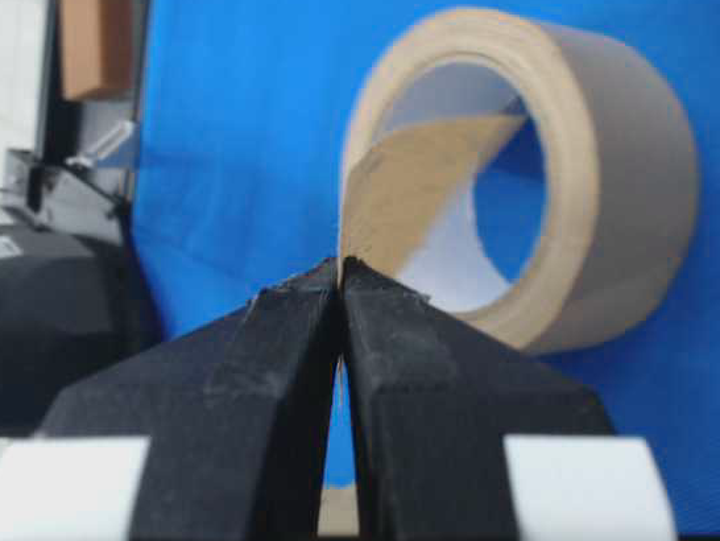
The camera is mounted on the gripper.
Am I right that the spot at pixel <583, 450> is closer to the camera than the spot at pixel <78, 124>, or not?
[A] Yes [B] No
Answer: [A]
How much more depth does the spot at pixel <121, 244> have than the spot at pixel <191, 404>?
[A] 418 mm [B] 244 mm
Answer: [A]
At what distance from the camera does the spot at pixel <33, 156> appear?
[A] 122 mm [B] 585 mm [C] 267 mm [D] 55 mm
Answer: [B]
The spot at pixel <319, 234> is less than 570 mm from camera, true?
[A] Yes [B] No
Answer: [A]
Please report the distance between the lens and the spot at pixel <209, 33>.
[A] 893 mm [B] 429 mm
Answer: [B]
